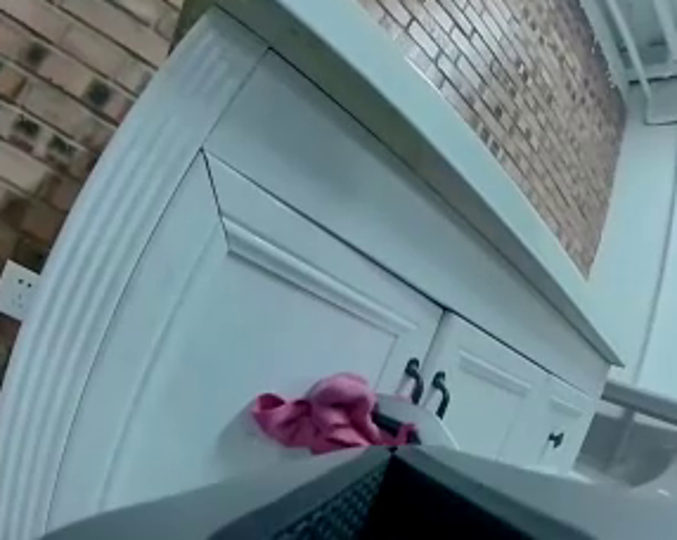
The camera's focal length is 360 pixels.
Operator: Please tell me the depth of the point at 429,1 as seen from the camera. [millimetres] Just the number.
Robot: 849
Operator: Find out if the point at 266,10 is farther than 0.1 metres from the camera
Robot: yes
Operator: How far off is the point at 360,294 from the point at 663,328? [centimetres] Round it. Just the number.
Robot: 171
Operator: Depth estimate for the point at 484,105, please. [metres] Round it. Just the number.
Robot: 1.01
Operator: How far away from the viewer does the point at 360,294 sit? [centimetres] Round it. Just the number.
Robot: 31
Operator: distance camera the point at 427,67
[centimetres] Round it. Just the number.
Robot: 88
